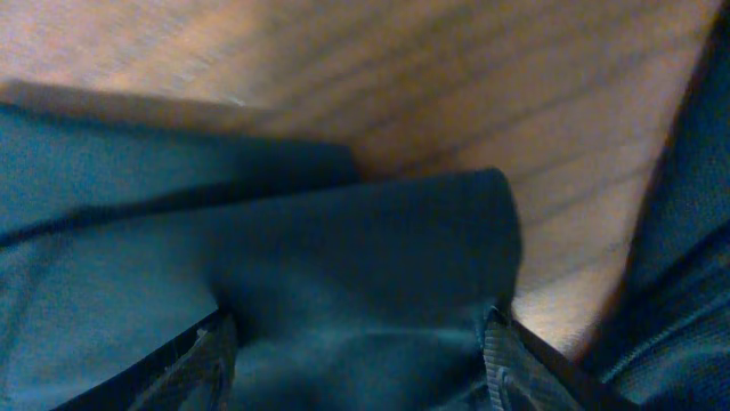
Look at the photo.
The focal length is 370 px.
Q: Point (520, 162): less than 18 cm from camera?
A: yes
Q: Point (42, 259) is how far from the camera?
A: 10.3 cm
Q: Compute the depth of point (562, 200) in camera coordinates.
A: 8.8 cm
